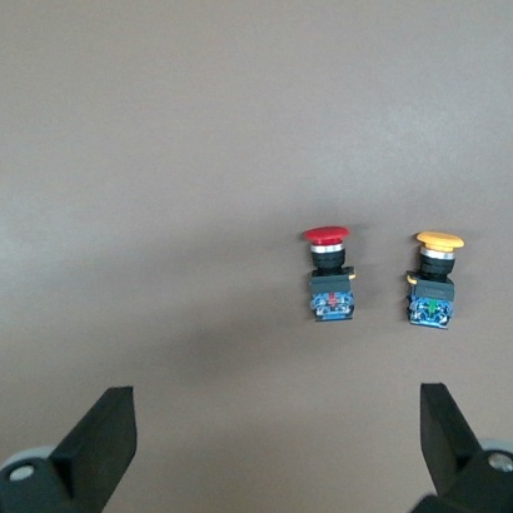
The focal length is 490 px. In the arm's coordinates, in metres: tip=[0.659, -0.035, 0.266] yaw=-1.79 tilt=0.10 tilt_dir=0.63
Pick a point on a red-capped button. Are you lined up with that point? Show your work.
Red-capped button: pixel (329, 234)
Spot straight below the gripper: (317, 273)
Error right in the image ≈ 0.011 m
Error up in the image ≈ 0.033 m
Image right, in the arm's axes = (cos(yaw), sin(yaw)) = (cos(-1.79), sin(-1.79)) = (-0.217, -0.976)
Image up, in the arm's axes = (-sin(yaw), cos(yaw)) = (0.976, -0.217)
Move = error right × image right + error up × image up = 0.011 × (-0.217, -0.976) + 0.033 × (0.976, -0.217) = (0.030, -0.018) m
New position = tip + move = (0.659, -0.035) + (0.030, -0.018) = (0.689, -0.053) m
Length of the move = √(0.030² + (-0.018)²) = 0.035 m
Lined up (within 0.02 m)? 0.035 ≥ 0.02, so no
